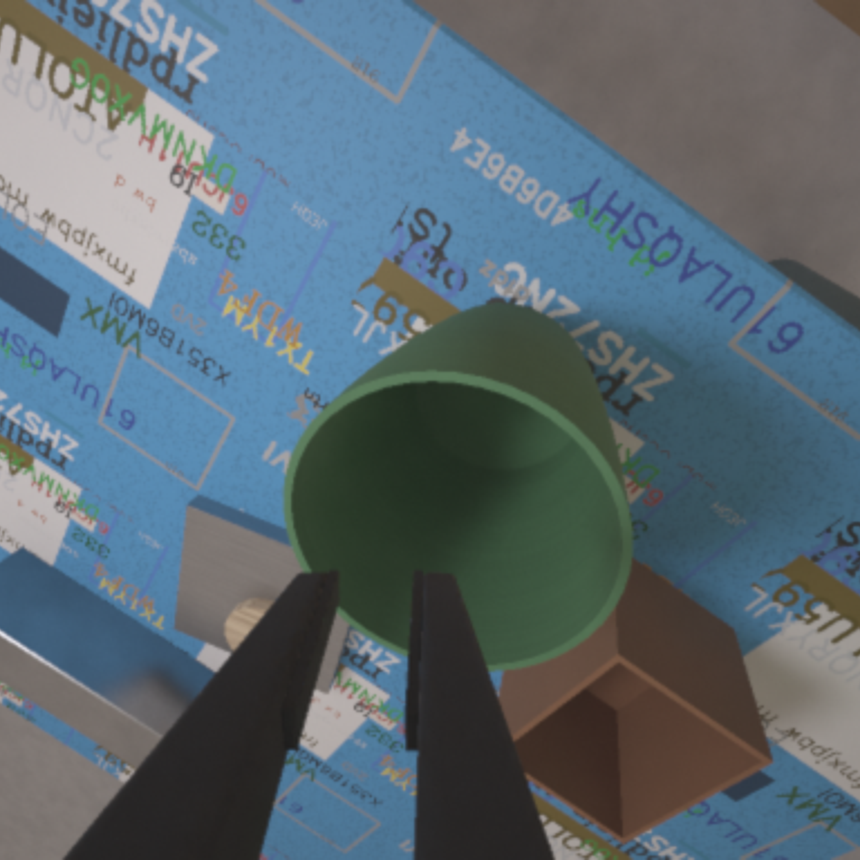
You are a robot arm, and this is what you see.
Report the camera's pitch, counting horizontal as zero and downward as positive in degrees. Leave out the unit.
61

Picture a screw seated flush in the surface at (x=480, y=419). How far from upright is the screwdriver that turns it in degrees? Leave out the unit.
0

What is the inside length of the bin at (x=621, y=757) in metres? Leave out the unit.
0.070

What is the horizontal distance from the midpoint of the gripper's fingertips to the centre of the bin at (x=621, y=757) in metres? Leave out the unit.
0.145

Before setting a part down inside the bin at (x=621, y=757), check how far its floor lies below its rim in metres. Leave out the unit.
0.061

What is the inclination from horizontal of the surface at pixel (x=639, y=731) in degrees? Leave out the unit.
90

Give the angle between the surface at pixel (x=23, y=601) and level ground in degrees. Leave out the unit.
90

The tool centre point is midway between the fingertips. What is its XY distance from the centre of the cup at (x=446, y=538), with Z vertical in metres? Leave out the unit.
0.017

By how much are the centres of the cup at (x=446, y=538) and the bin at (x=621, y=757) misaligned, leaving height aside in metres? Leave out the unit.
0.129

